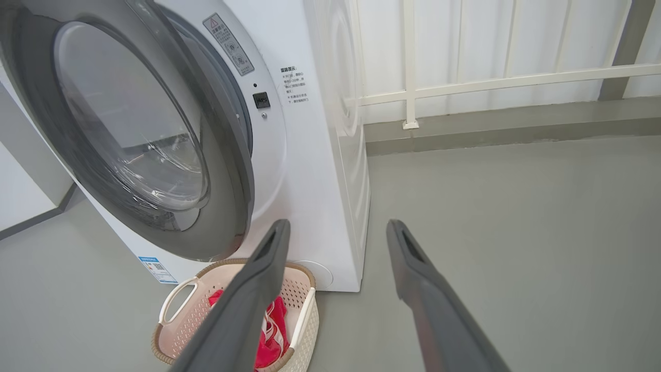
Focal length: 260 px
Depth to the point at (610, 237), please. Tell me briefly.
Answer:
The point at (610, 237) lies at roughly 60.7 cm from the camera.
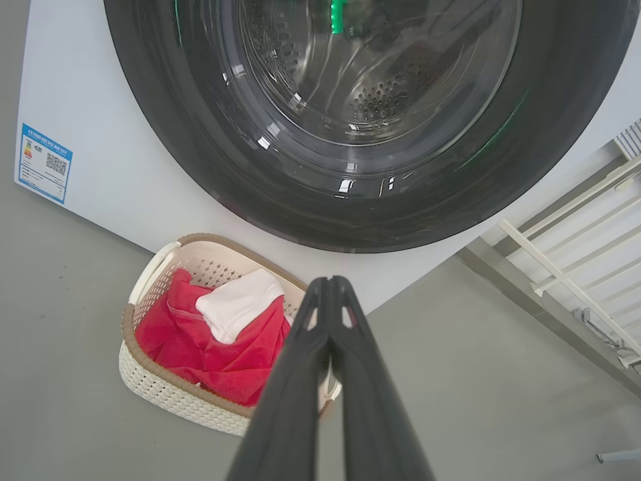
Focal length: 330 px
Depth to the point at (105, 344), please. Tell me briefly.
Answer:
The point at (105, 344) lies at roughly 42.5 cm from the camera.
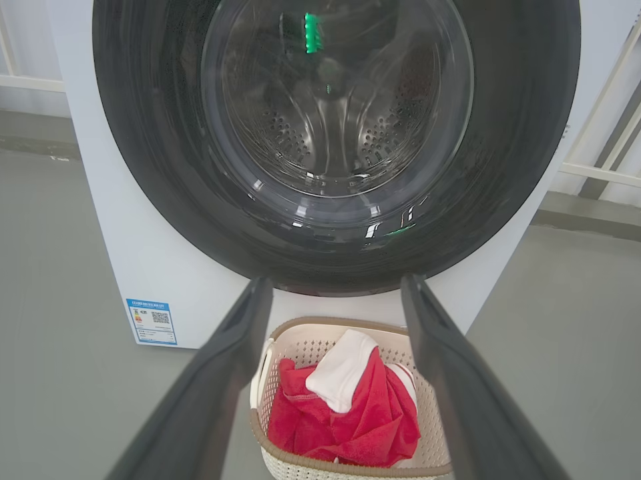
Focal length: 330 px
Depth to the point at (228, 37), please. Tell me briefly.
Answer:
The point at (228, 37) lies at roughly 35.5 cm from the camera.
